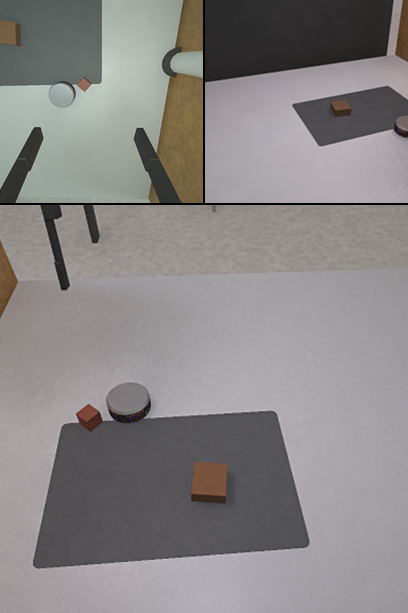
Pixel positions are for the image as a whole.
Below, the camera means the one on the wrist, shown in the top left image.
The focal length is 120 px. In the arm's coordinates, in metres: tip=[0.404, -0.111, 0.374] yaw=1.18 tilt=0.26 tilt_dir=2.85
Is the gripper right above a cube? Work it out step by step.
Cube: at (84, 84)
Spot straight below the gripper: (91, 85)
Gap right in the image ≈ -0.022 m
Gap up in the image ≈ 0.008 m
Image right, in the arm's axes = (cos(yaw), sin(yaw)) = (cos(1.18), sin(1.18)) = (0.381, 0.925)
Image up, in the arm's axes = (-sin(yaw), cos(yaw)) = (-0.925, 0.381)
Move = gap right × image right + gap up × image up = -0.022 × (0.381, 0.925) + 0.008 × (-0.925, 0.381) = (-0.016, -0.017) m
New position = tip + move = (0.404, -0.111) + (-0.016, -0.017) = (0.388, -0.128) m
Length of the move = √((-0.016)² + (-0.017)²) = 0.023 m
Lined up (within 0.02 m)? 0.023 ≥ 0.02, so no
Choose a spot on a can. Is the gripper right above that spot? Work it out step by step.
Can: at (62, 94)
Spot straight below the gripper: (91, 85)
Gap right in the image ≈ -0.093 m
Gap up in the image ≈ -0.023 m
Image right, in the arm's axes = (cos(yaw), sin(yaw)) = (cos(1.18), sin(1.18)) = (0.381, 0.925)
Image up, in the arm's axes = (-sin(yaw), cos(yaw)) = (-0.925, 0.381)
Move = gap right × image right + gap up × image up = -0.093 × (0.381, 0.925) + (-0.023) × (-0.925, 0.381) = (-0.014, -0.095) m
New position = tip + move = (0.404, -0.111) + (-0.014, -0.095) = (0.390, -0.206) m
Length of the move = √((-0.014)² + (-0.095)²) = 0.096 m
Lined up (within 0.02 m)? 0.096 ≥ 0.02, so no
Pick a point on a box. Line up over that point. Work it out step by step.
Box: at (7, 32)
Spot straight below the gripper: (91, 85)
Gap right in the image ≈ -0.240 m
Gap up in the image ≈ 0.153 m
Image right, in the arm's axes = (cos(yaw), sin(yaw)) = (cos(1.18), sin(1.18)) = (0.381, 0.925)
Image up, in the arm's axes = (-sin(yaw), cos(yaw)) = (-0.925, 0.381)
Move = gap right × image right + gap up × image up = -0.240 × (0.381, 0.925) + 0.153 × (-0.925, 0.381) = (-0.233, -0.164) m
New position = tip + move = (0.404, -0.111) + (-0.233, -0.164) = (0.171, -0.275) m
Length of the move = √((-0.233)² + (-0.164)²) = 0.285 m
Lined up to begin with (within 0.02 m)? 0.285 ≥ 0.02, so no
